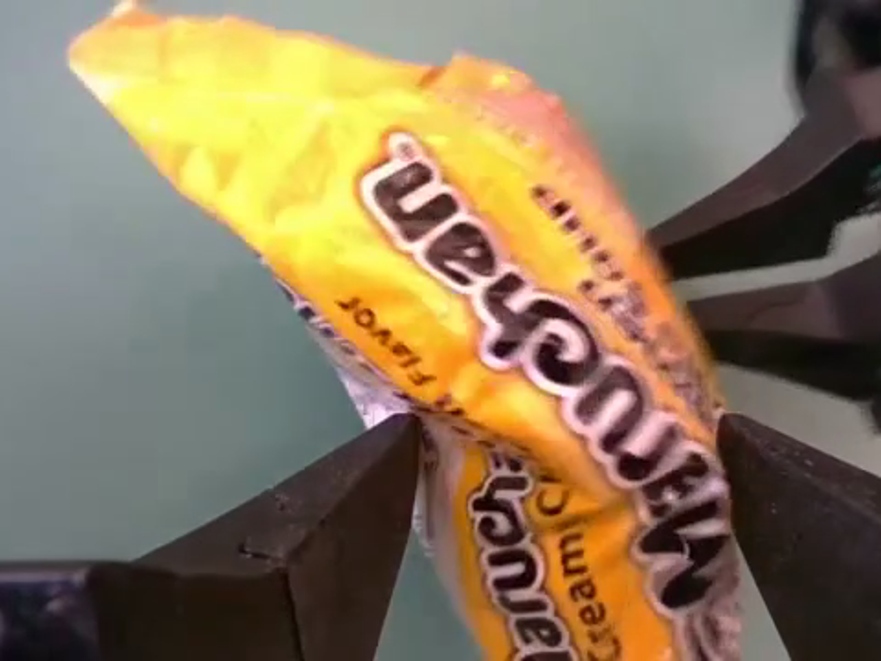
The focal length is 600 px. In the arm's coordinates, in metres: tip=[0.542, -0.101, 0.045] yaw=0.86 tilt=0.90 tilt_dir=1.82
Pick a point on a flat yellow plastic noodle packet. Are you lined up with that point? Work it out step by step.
Flat yellow plastic noodle packet: at (529, 349)
Spot straight below the gripper: (570, 440)
Gap right in the image ≈ -0.021 m
Gap up in the image ≈ 0.010 m
Image right, in the arm's axes = (cos(yaw), sin(yaw)) = (cos(0.86), sin(0.86)) = (0.652, 0.758)
Image up, in the arm's axes = (-sin(yaw), cos(yaw)) = (-0.758, 0.652)
Move = gap right × image right + gap up × image up = -0.021 × (0.652, 0.758) + 0.010 × (-0.758, 0.652) = (-0.021, -0.009) m
Goal = tip + move = (0.542, -0.101) + (-0.021, -0.009) = (0.521, -0.110) m
Length of the move = √((-0.021)² + (-0.009)²) = 0.023 m
Lined up (within 0.02 m)? 0.023 ≥ 0.02, so no
